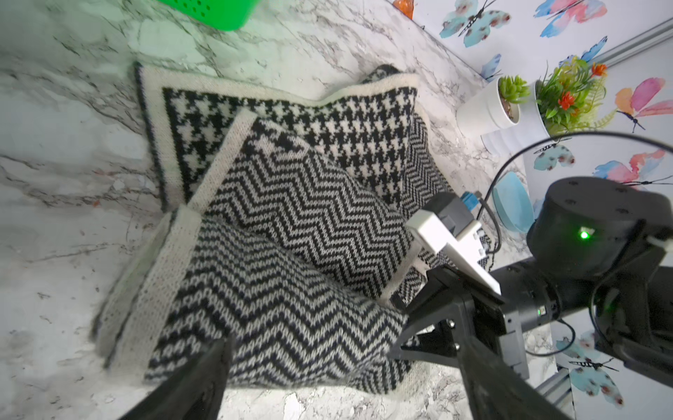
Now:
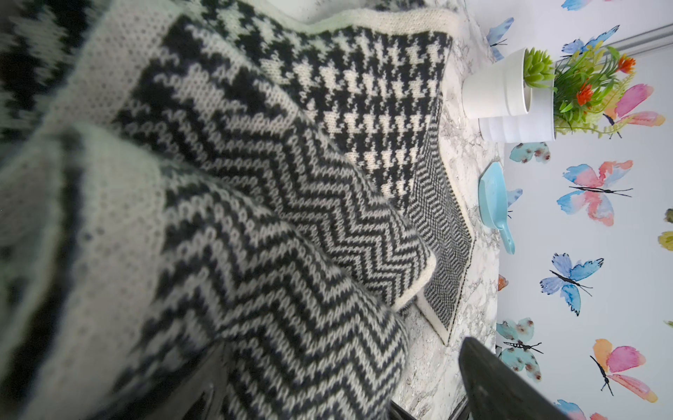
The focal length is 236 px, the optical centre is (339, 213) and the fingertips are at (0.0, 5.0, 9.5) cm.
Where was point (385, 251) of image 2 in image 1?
[375, 225]
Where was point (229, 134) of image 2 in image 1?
[278, 163]
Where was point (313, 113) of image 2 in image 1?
[323, 147]
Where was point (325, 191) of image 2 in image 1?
[329, 186]
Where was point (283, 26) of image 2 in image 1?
[305, 105]
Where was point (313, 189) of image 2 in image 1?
[322, 185]
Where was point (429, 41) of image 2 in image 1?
[396, 94]
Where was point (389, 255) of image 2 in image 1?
[379, 229]
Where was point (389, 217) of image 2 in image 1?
[374, 203]
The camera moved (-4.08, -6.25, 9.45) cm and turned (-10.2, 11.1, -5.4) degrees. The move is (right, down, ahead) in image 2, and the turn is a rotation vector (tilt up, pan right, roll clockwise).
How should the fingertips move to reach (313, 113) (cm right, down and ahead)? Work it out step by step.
Same point in image 1: (323, 147)
Lens distortion: small
Without the rotation = (323, 147) rotated by (10.2, -11.1, 5.4) degrees = (282, 92)
Disparity in x = 282 - 313 = -31 px
Pixels from centre = 282 - 339 = -57 px
Depth = (focal length * move right - pixels from centre * move ahead) / disparity = (236 * (-4.08) - (-57) * 9.45) / (-31) = (-962.88 - (-538.65)) / (-31) = -424.23 / (-31) = 13.7 cm
Right of the camera ~ -1.5 cm
Down from the camera ~ -5.4 cm
Offset = (right, down, depth) - fingertips = (-1.5, -5.4, 13.7) - (0.0, 5.0, 9.5) = (-1.5, -10.4, 4.2) cm
Between the fingers? no
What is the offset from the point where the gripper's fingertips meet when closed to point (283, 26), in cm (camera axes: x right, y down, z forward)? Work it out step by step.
Same point in image 1: (305, 105)
Lens distortion: small
Without the rotation = (305, 105) rotated by (10.2, -11.1, 5.4) degrees = (264, 36)
Disparity in x = 264 - 283 = -19 px
Pixels from centre = 264 - 339 = -75 px
Depth = (focal length * move right - pixels from centre * move ahead) / disparity = (236 * (-4.08) - (-75) * 9.45) / (-19) = (-962.88 - (-708.75)) / (-19) = -254.13 / (-19) = 13.4 cm
Right of the camera ~ -3.2 cm
Down from the camera ~ -10.0 cm
Offset = (right, down, depth) - fingertips = (-3.2, -10.0, 13.4) - (0.0, 5.0, 9.5) = (-3.2, -15.0, 3.9) cm
Between the fingers? no
